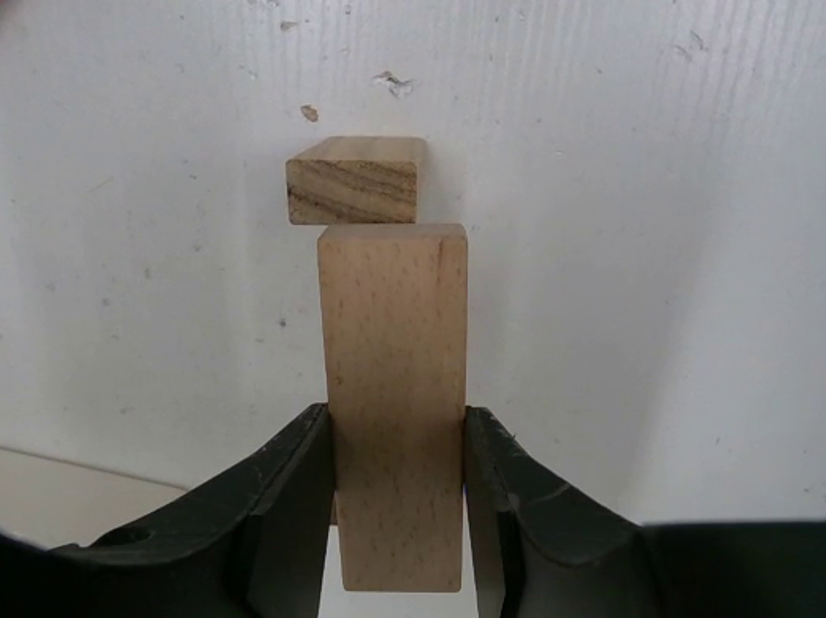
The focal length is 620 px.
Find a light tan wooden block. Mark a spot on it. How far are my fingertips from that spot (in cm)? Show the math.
Where the fingertips would meet: at (396, 420), depth ≈ 14.9 cm
Light tan wooden block: at (393, 279), depth ≈ 12.6 cm
Ahead = object depth - fingertip depth = 12.6 - 14.9 = -2.3 cm
Right of the fingertips ≈ 0.0 cm
Down from the fingertips ≈ -3.1 cm
Total distance = √(ahead² + right² + down²) = √((-2.3)² + 0.0² + (-3.1)²) = 3.9 cm
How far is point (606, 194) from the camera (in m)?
0.195
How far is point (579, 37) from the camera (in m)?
0.177
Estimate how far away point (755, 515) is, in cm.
24.4
